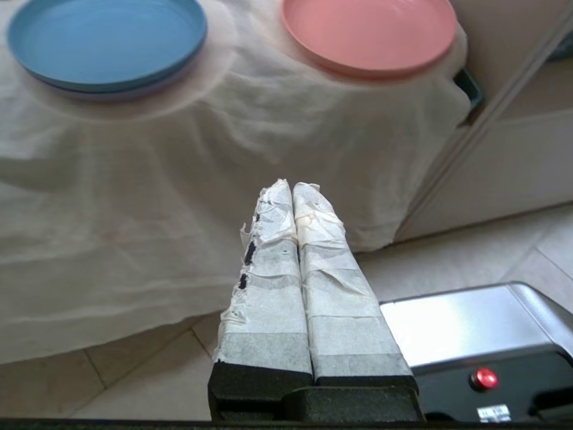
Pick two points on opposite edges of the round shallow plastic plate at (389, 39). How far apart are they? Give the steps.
Physical size ≈ 17.3 cm
Endpoints: (295, 39), (453, 39)
Apparent size = 453 - 295 = 158 px
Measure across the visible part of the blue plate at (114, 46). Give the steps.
Physical size ≈ 18.4 cm
Endpoints: (9, 46), (202, 46)
Apparent size = 202 - 9 = 193 px
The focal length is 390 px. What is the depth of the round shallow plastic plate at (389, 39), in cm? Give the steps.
Distance = focal length * physical size / apparent size = 390 * 17.3 / 158 = 42.7 cm
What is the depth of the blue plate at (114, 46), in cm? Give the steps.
Distance = focal length * physical size / apparent size = 390 * 18.4 / 193 = 37.2 cm
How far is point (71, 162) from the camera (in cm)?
37.2
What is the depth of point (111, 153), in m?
0.375
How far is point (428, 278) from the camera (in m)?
0.815
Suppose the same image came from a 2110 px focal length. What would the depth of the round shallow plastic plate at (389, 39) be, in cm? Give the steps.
Distance = focal length * physical size / apparent size = 2110 * 17.3 / 158 = 231.0 cm
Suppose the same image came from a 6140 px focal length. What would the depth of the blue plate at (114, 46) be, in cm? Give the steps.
Distance = focal length * physical size / apparent size = 6140 * 18.4 / 193 = 585.4 cm
